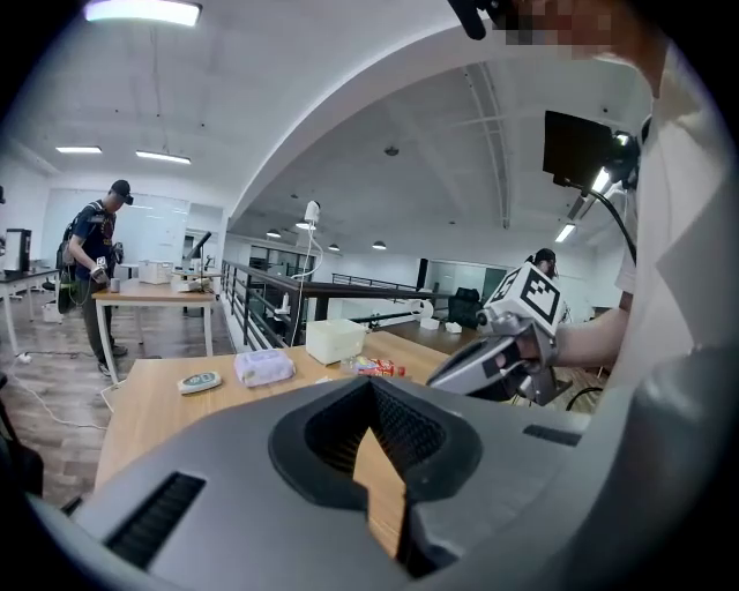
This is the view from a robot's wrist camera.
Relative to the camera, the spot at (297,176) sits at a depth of 337.0 centimetres.
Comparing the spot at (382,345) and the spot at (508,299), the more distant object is the spot at (382,345).
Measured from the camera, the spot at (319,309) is 93.9 centimetres away.
